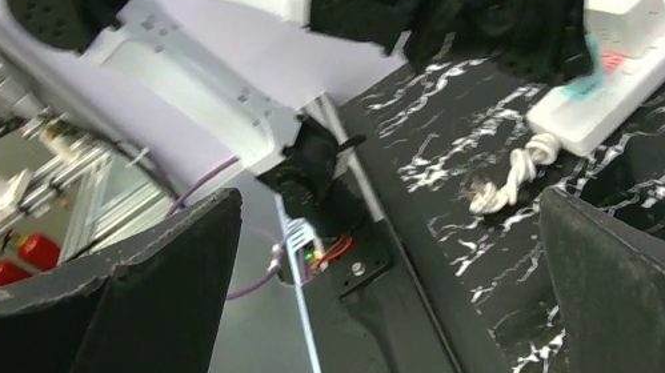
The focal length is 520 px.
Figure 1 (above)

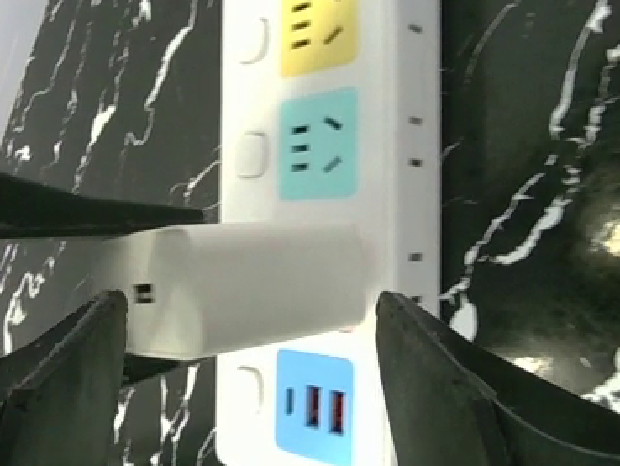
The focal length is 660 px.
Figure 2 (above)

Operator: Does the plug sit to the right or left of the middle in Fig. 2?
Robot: left
